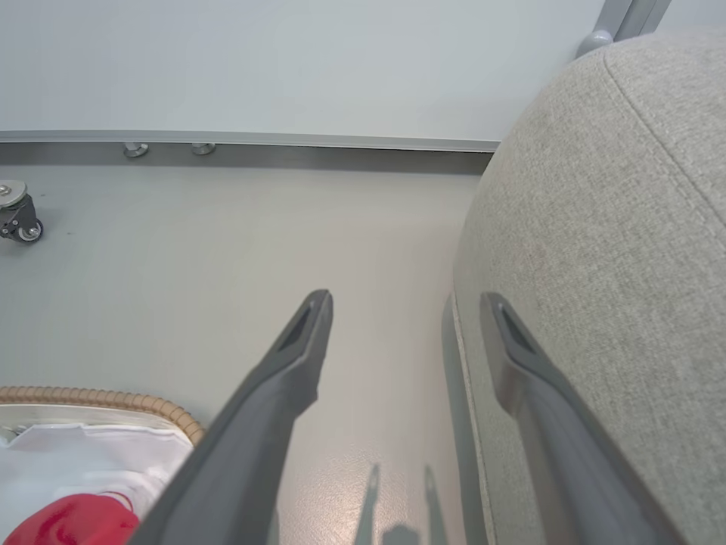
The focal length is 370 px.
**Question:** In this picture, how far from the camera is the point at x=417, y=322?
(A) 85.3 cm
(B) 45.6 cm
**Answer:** B

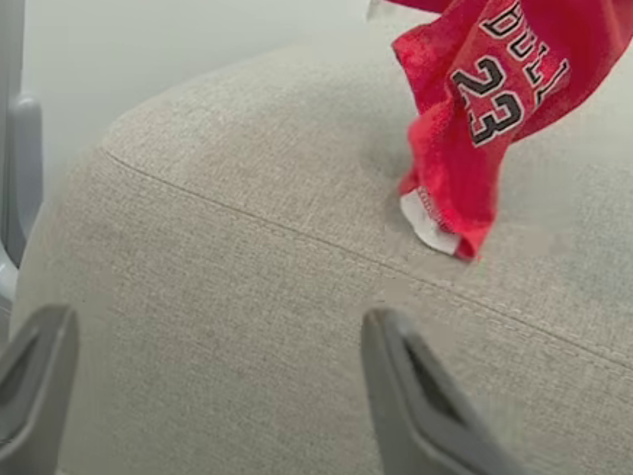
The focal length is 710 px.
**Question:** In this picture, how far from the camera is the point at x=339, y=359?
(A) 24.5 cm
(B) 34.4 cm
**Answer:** B

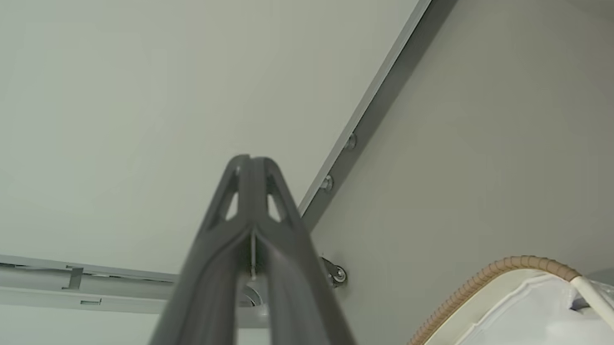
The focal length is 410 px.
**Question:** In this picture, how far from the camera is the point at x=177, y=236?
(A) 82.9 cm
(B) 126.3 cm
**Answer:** A

